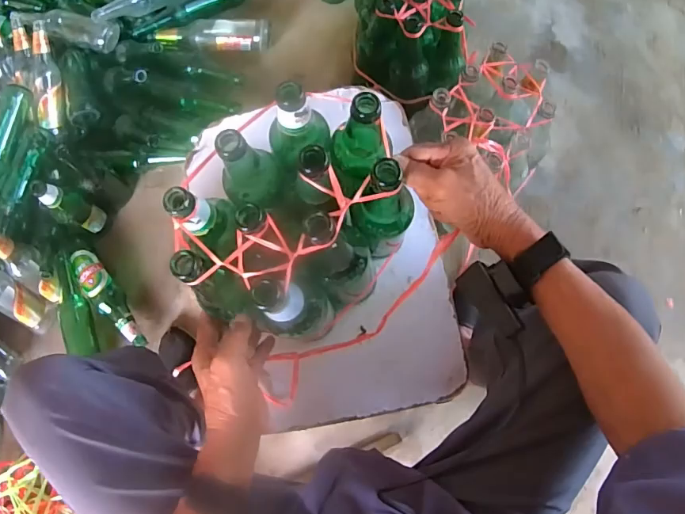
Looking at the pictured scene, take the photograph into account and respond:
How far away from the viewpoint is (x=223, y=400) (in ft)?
1.402

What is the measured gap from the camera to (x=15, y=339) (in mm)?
852

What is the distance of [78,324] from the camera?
2.663 ft

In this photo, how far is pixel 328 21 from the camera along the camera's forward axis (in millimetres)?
1016

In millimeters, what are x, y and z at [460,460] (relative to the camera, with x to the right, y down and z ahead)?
(120, 197, 440)

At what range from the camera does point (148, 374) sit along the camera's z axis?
62.0cm

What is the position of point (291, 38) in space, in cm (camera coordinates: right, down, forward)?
(-10.0, -47.4, 97.8)

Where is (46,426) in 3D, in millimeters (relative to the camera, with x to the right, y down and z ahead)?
(-270, 158, 372)

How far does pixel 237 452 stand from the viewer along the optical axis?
41.5cm

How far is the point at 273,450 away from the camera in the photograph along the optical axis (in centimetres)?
84.0

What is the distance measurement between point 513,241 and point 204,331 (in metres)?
0.323

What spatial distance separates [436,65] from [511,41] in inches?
12.19

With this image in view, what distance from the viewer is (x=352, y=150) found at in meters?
0.486

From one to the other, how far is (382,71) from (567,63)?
0.471 m

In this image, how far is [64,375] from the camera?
41.3 centimetres

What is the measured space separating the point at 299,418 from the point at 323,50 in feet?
2.435
